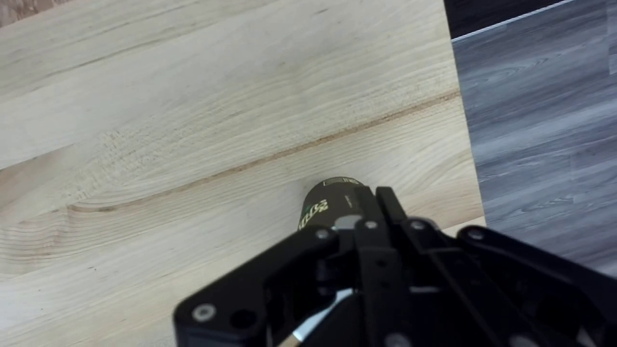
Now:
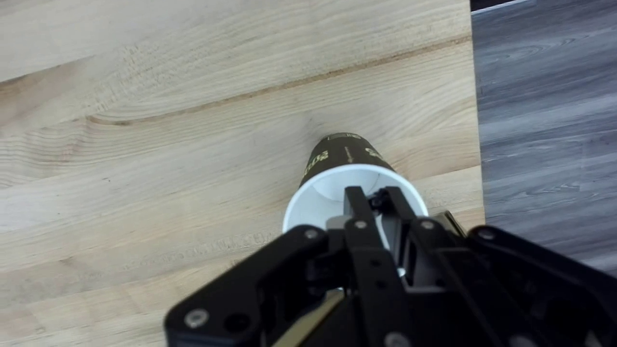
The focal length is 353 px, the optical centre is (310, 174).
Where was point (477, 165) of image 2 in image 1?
[481, 215]
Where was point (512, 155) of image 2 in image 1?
[503, 174]
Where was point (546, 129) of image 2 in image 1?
[532, 146]
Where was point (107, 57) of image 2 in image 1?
[86, 144]
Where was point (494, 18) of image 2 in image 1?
[469, 45]
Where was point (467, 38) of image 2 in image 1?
[456, 94]
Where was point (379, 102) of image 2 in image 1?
[374, 164]
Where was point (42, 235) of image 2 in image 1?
[24, 333]
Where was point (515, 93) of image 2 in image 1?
[497, 114]
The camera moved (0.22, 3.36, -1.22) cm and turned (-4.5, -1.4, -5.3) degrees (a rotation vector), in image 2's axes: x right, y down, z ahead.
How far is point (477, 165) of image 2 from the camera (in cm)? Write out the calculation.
In image 1: (481, 215)
Lens distortion: small
Without the rotation = (481, 215) rotated by (4.5, 1.4, 5.3) degrees = (487, 204)
Disparity in y = 204 - 165 = 39 px
Pixels from centre = 204 - 174 = 30 px
Depth = (focal length · move down - pixels from centre · move ahead) / disparity = (353 · 3.36 - 30 · (-1.22)) / 39 = (1186.08 - (-36.6)) / 39 = 1222.68 / 39 = 31.4 cm
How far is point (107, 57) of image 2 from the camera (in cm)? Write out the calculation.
In image 1: (86, 144)
Lens distortion: small
Without the rotation = (86, 144) rotated by (4.5, 1.4, 5.3) degrees = (100, 96)
Disparity in y = 96 - 57 = 39 px
Pixels from centre = 96 - 174 = -78 px
Depth = (focal length · move down - pixels from centre · move ahead) / disparity = (353 · 3.36 - (-78) · (-1.22)) / 39 = (1186.08 - 95.16) / 39 = 1090.92 / 39 = 28.0 cm
